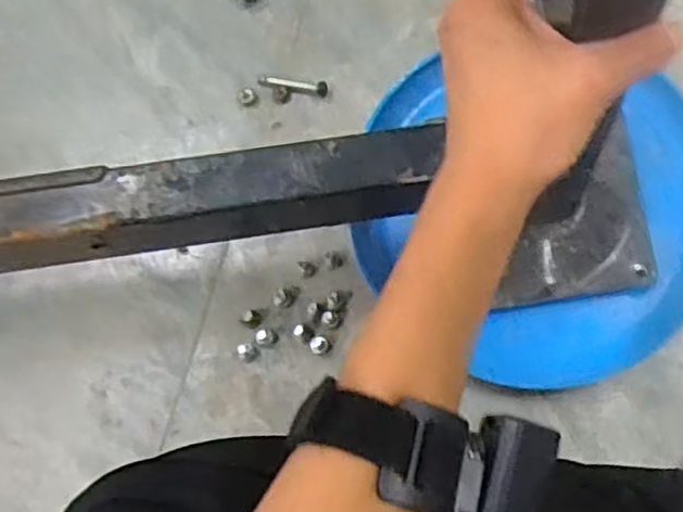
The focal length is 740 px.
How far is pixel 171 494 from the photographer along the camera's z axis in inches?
14.51

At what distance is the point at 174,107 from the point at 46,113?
0.344 ft

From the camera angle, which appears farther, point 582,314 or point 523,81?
point 582,314

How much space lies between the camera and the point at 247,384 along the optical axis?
588 millimetres

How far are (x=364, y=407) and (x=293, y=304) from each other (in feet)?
1.17

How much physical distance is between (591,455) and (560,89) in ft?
1.13

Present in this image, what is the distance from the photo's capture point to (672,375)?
53.6 centimetres

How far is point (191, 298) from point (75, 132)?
179mm

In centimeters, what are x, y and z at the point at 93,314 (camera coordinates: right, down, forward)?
(-19.2, 4.9, 63.2)

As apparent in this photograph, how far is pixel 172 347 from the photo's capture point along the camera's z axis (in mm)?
616

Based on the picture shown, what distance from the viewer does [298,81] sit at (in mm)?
661

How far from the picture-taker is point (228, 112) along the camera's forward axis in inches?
26.60

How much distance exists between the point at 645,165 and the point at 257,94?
0.33 m

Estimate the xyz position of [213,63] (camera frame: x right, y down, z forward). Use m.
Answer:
(-0.106, -0.168, 0.698)

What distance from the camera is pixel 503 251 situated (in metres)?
0.28

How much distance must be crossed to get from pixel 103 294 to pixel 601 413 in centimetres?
40.7

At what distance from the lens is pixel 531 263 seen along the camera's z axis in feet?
1.79

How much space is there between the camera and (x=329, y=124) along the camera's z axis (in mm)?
659

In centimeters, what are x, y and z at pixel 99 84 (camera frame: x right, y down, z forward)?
(-20.2, -14.6, 70.1)
